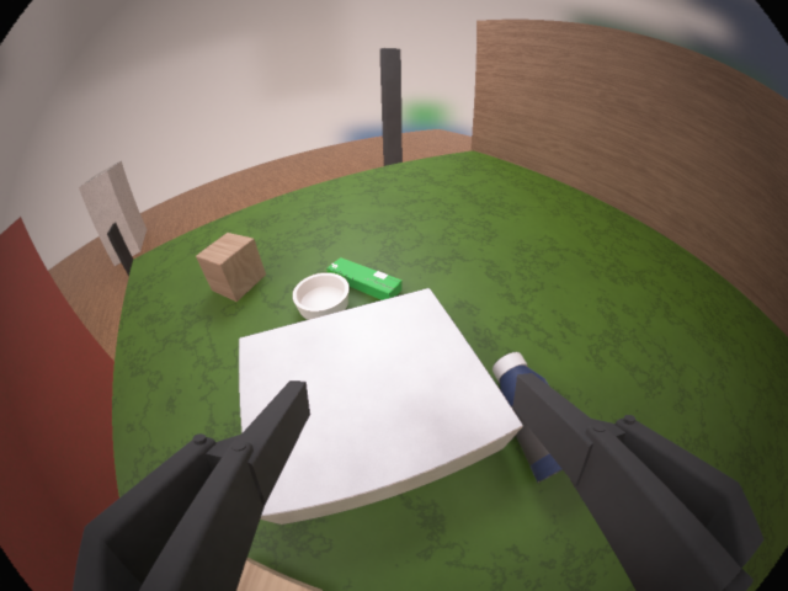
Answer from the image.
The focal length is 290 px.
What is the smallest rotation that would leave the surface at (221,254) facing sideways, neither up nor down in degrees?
89

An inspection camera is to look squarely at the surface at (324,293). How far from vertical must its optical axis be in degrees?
1

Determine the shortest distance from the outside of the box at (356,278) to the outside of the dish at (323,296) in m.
0.007

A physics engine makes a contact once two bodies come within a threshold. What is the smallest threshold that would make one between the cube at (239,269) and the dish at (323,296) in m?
0.080

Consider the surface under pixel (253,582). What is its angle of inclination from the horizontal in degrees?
0

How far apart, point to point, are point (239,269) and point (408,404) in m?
0.277

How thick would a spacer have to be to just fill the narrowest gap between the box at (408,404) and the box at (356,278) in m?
0.044

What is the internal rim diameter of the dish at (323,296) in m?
0.059

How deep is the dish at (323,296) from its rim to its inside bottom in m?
0.016

